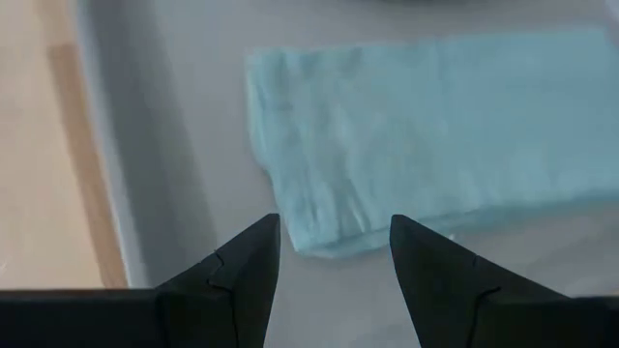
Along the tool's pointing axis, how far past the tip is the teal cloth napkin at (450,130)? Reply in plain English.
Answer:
The gripper's remaining advance to be level with the teal cloth napkin at (450,130) is 9.6 cm.
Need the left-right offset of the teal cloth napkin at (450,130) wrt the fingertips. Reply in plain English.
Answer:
The lateral move that lines the hand up with the teal cloth napkin at (450,130) is 7.6 cm to the right.
